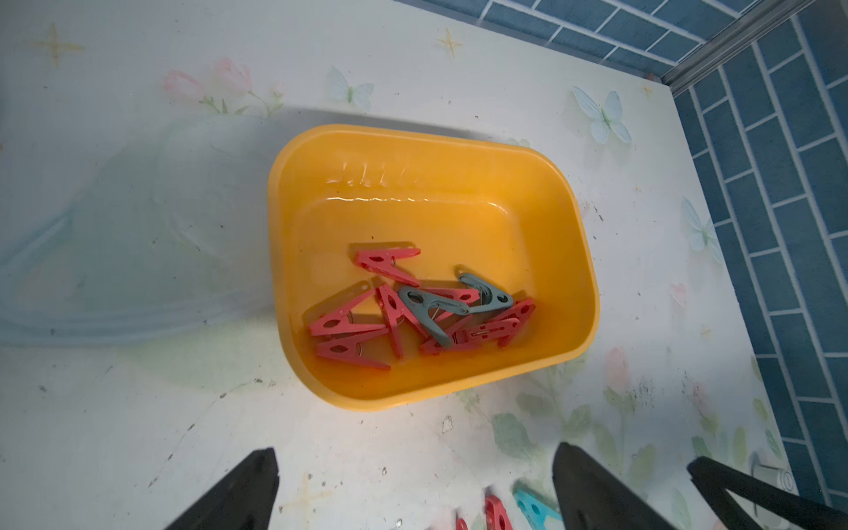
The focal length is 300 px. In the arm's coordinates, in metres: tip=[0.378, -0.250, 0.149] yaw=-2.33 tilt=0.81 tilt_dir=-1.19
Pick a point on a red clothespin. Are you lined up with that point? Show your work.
Red clothespin: pixel (375, 260)
Spot straight below the gripper: (360, 416)
Gap right in the image ≈ 0.021 m
Gap up in the image ≈ 0.101 m
Image right, in the arm's axes = (cos(yaw), sin(yaw)) = (cos(-2.33), sin(-2.33)) = (-0.688, -0.725)
Image up, in the arm's axes = (-sin(yaw), cos(yaw)) = (0.725, -0.688)
Move = gap right · image right + gap up · image up = 0.021 · (-0.688, -0.725) + 0.101 · (0.725, -0.688) = (0.059, -0.085) m
Goal = tip + move = (0.378, -0.250) + (0.059, -0.085) = (0.437, -0.335) m
Length of the move = √(0.059² + (-0.085)²) = 0.103 m
Lined up (within 0.02 m)? 0.103 ≥ 0.02, so no
